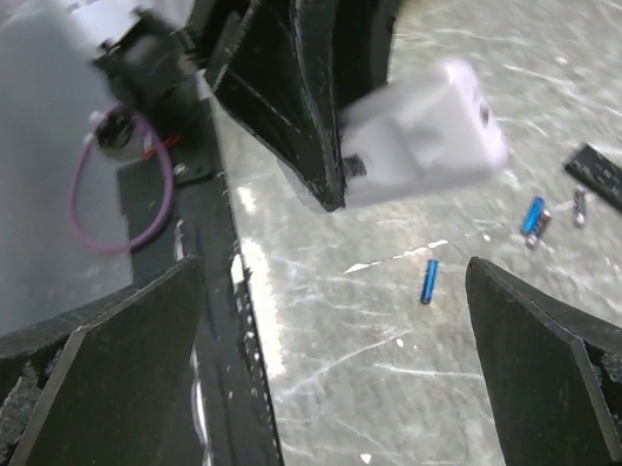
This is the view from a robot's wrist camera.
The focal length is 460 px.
Right or left — which way should the gripper go to back away from the black remote?
Left
Looking at this shot, are the fingertips on the right side of the blue battery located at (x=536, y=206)? (Y/N)
N
